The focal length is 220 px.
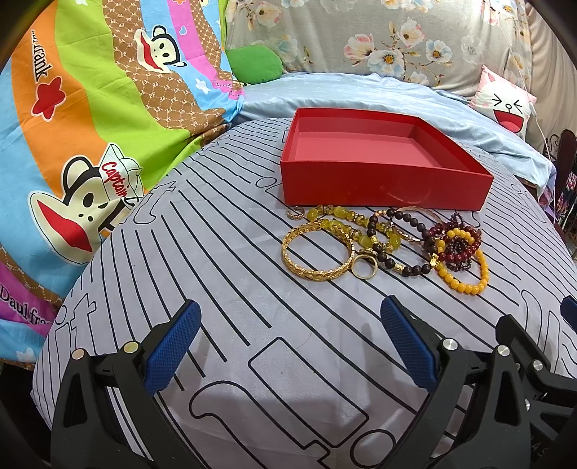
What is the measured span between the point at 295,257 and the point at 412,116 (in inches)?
14.67

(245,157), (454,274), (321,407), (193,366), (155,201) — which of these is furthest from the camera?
(245,157)

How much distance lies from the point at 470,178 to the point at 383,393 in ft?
0.711

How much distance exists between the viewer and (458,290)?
13.4 cm

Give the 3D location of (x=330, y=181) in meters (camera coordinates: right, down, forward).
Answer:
(0.038, -0.049, 0.198)

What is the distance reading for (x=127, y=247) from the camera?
0.197 m

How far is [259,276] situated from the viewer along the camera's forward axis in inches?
6.57

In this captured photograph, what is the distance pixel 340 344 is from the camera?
0.402 ft

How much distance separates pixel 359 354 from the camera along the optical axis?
0.116 metres

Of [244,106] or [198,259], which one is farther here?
[244,106]

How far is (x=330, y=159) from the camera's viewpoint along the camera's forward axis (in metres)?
0.294

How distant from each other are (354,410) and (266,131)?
0.463 m

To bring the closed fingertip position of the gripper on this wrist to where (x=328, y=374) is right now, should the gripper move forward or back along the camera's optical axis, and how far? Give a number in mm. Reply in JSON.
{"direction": "back", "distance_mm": 21}

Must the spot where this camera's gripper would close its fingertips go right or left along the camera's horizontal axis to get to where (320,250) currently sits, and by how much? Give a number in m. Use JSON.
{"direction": "right", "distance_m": 0.026}

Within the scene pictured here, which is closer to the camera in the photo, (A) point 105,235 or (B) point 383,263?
(B) point 383,263

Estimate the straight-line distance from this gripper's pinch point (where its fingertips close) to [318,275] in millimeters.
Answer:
37

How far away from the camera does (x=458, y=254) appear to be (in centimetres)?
14.6

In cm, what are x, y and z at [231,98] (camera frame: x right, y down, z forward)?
(-17.2, -40.8, 56.1)

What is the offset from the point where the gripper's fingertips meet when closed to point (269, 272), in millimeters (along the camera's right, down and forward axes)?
(-14, -6, 39)

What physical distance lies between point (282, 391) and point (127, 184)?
1.250 feet

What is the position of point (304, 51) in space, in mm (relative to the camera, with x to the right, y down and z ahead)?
(93, -1046, 949)

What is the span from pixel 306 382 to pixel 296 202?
162 millimetres

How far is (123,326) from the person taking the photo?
0.435 feet

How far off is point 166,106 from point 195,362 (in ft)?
1.702

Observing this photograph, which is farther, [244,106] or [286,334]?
[244,106]

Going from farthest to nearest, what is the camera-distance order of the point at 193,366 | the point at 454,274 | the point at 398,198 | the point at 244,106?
the point at 244,106, the point at 398,198, the point at 454,274, the point at 193,366

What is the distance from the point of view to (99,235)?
0.260 metres
